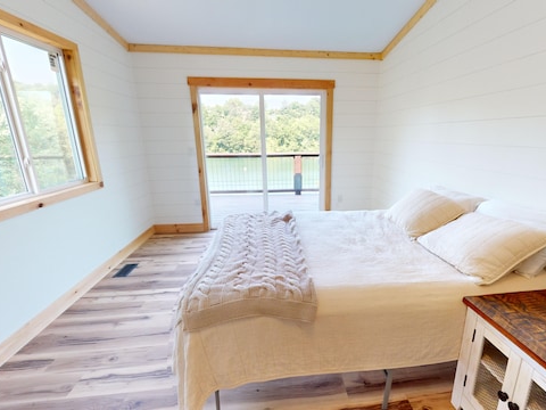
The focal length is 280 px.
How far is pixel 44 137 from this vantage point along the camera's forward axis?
250 cm

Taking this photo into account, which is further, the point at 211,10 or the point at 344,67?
the point at 344,67

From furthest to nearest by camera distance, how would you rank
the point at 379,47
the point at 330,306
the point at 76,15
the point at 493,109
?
the point at 379,47, the point at 76,15, the point at 493,109, the point at 330,306

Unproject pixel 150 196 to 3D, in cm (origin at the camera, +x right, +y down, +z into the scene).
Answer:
(-165, -12, 404)

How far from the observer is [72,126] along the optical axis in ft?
9.17

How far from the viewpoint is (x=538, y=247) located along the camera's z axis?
4.15 ft

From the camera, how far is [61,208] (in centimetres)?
249

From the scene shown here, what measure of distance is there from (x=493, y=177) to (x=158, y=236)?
12.7 feet

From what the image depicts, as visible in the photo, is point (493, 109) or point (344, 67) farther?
point (344, 67)

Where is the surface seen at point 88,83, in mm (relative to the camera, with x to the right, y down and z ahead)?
(-1736, -1158, 2869)

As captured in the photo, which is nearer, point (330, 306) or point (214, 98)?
point (330, 306)

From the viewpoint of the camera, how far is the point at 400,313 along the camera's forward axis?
4.14 ft

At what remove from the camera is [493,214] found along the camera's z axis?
167 centimetres

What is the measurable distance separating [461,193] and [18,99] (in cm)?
345

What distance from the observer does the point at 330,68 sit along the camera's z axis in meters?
3.68

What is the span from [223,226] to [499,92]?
7.13ft

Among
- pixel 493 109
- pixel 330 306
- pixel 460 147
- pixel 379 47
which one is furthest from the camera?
pixel 379 47

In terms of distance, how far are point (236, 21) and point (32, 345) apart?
3.26 m

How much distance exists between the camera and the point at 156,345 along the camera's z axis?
6.41 ft

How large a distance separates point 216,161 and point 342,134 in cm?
288

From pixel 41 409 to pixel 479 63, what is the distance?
347 centimetres

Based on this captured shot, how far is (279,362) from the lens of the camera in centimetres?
131

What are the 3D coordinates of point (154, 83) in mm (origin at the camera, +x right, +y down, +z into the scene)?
(-1469, -1534, 3708)
